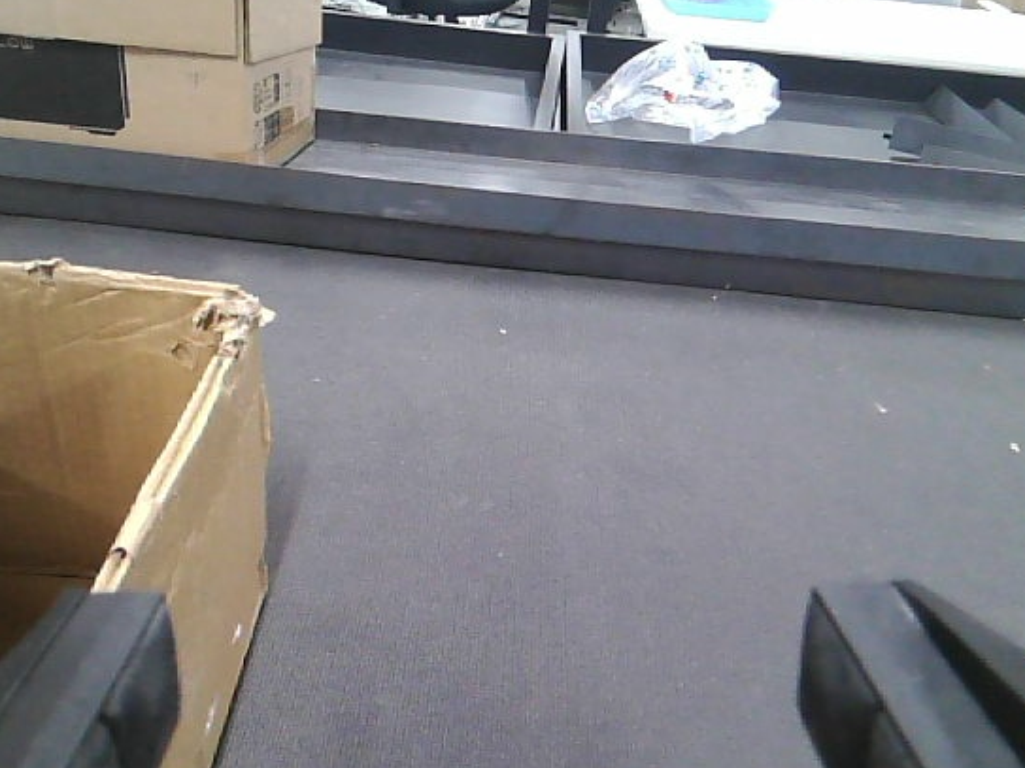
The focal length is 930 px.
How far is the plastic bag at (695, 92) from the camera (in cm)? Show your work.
Physical size ≈ 28.3 cm
Endpoints: (611, 77), (776, 108)
Size in the image = √((776 − 611)² + (108 − 77)²) = 168 px
Depth = focal length × physical size / size in the image = 930 × 28.3 / 168 = 156.7 cm
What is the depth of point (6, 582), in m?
0.509
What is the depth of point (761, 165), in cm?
110.1
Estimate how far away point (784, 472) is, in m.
0.657
